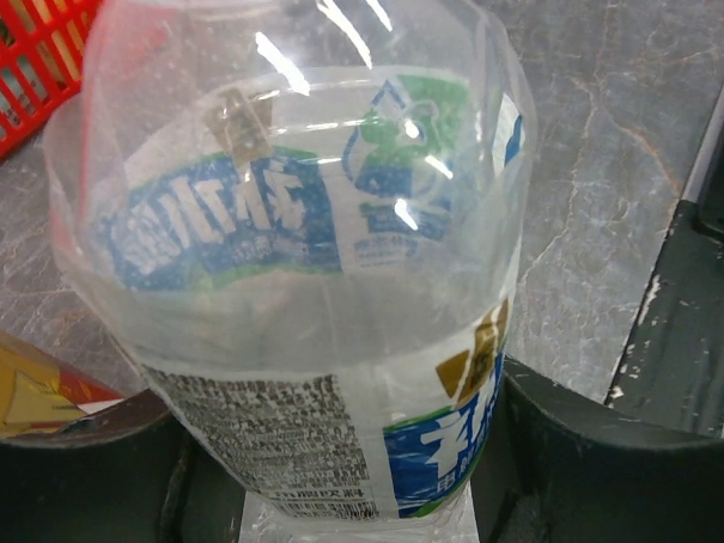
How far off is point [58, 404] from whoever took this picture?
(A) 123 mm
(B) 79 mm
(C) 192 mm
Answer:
C
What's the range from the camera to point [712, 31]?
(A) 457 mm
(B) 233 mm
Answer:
A
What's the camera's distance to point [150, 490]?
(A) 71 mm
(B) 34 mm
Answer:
A
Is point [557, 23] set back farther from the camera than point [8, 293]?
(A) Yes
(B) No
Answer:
A
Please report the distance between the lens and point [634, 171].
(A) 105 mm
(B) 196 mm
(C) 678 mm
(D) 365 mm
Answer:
D
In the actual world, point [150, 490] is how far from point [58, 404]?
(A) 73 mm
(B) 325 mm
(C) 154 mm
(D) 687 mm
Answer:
C
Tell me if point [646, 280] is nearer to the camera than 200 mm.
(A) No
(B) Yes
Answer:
A
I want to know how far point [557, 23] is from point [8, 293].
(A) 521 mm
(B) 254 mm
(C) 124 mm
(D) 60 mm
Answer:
A
